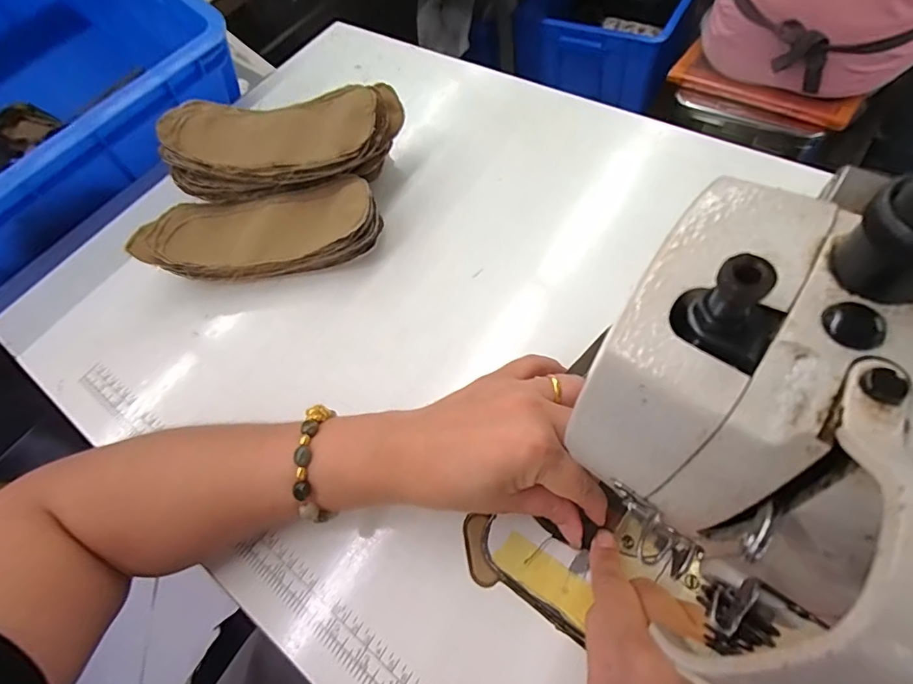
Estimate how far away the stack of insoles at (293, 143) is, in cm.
42.7
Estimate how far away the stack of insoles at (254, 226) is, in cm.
40.2
